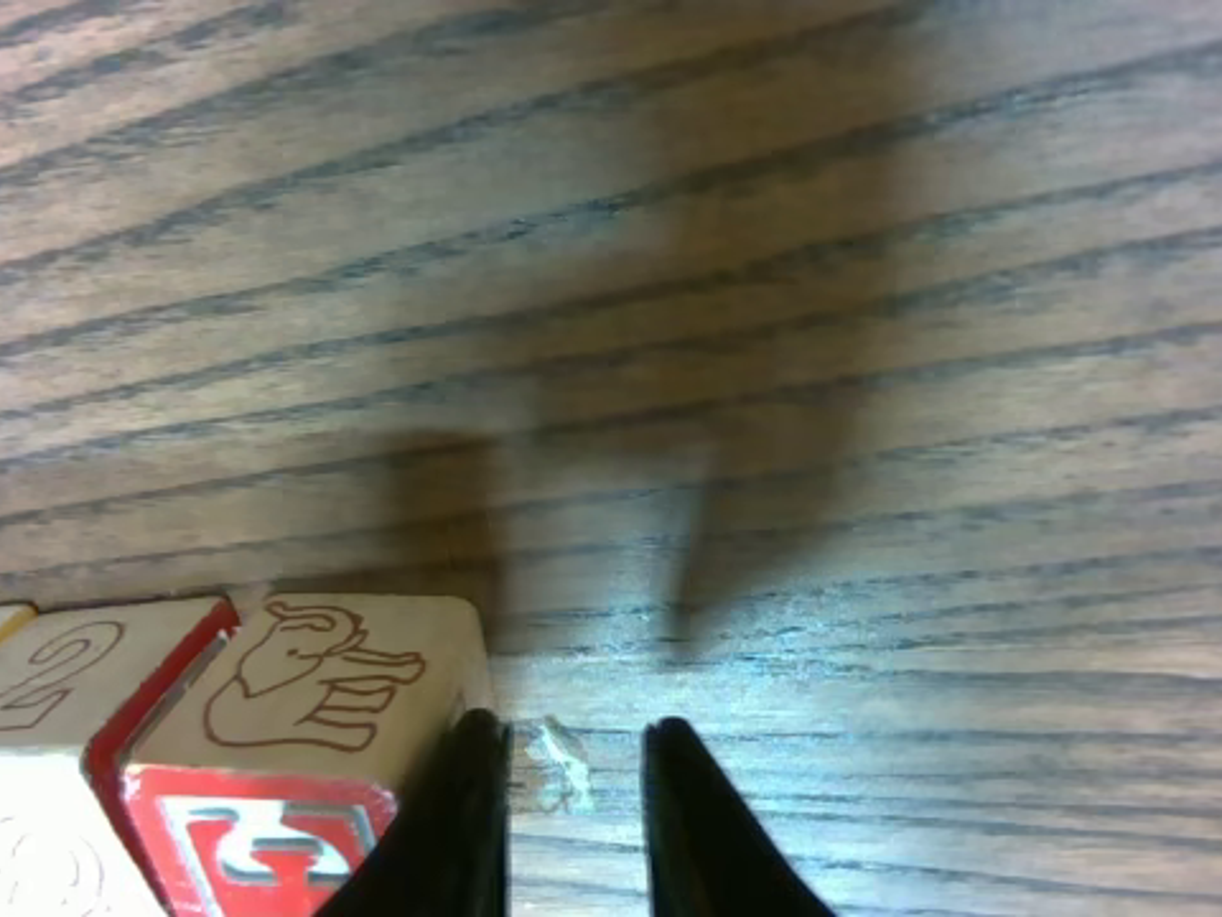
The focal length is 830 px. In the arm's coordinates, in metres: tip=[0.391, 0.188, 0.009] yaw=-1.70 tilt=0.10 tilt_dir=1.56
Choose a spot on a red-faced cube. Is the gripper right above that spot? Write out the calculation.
Red-faced cube: pixel (316, 686)
Going straight down, the gripper lands at: (611, 677)
Gap right in the image ≈ -0.031 m
Gap up in the image ≈ 0.011 m
Image right, in the arm's axes = (cos(yaw), sin(yaw)) = (cos(-1.70), sin(-1.70)) = (-0.129, -0.992)
Image up, in the arm's axes = (-sin(yaw), cos(yaw)) = (0.992, -0.129)
Move = gap right × image right + gap up × image up = -0.031 × (-0.129, -0.992) + 0.011 × (0.992, -0.129) = (0.015, 0.029) m
New position = tip + move = (0.391, 0.188) + (0.015, 0.029) = (0.406, 0.217) m
Length of the move = √(0.015² + 0.029²) = 0.033 m
Lined up (within 0.02 m)? 0.033 ≥ 0.02, so no
